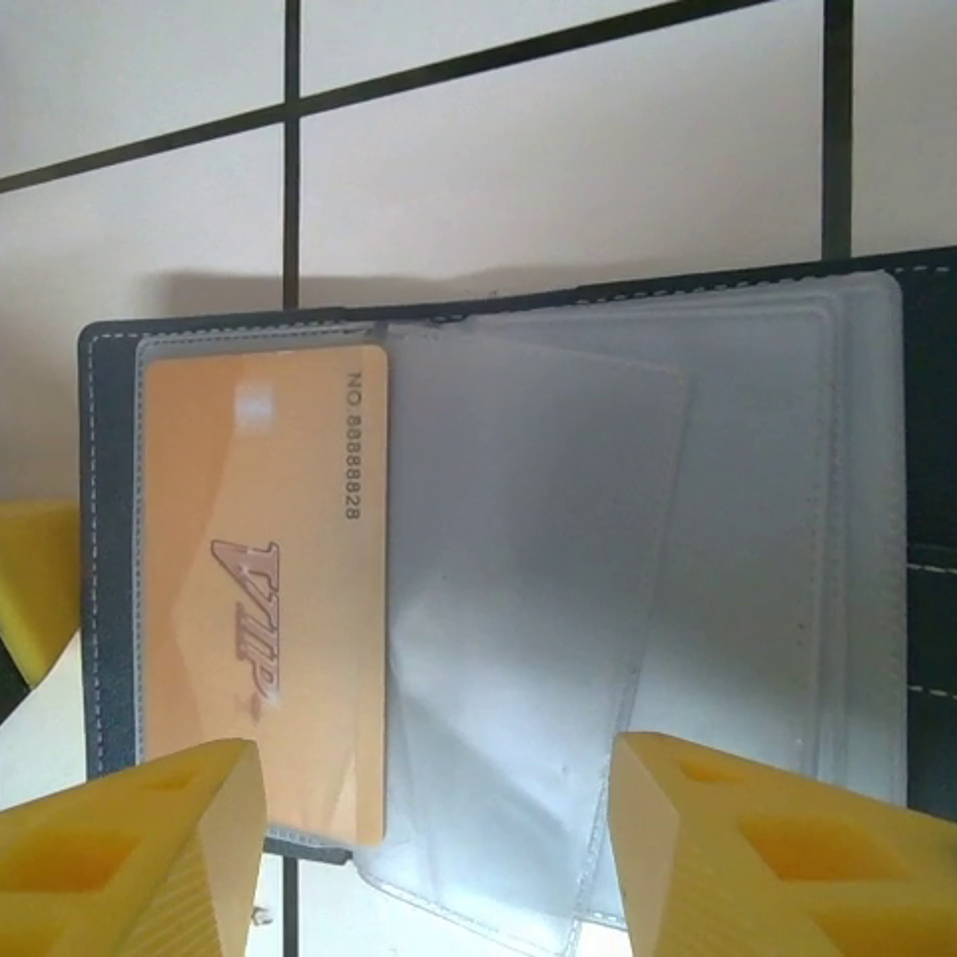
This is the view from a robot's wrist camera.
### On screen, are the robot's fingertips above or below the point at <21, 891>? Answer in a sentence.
The robot's fingertips appear above the point at <21, 891> in the image.

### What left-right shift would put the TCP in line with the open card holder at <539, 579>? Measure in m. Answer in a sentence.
The lateral move that lines the hand up with the open card holder at <539, 579> is 0.018 m to the right.

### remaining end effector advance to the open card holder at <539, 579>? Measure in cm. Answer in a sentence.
Looking down the gripper's axis, the fingertips are behind the open card holder at <539, 579> by 4.4 cm.

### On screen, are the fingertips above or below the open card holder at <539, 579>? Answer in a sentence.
In the camera image, the fingertips are below the open card holder at <539, 579>.

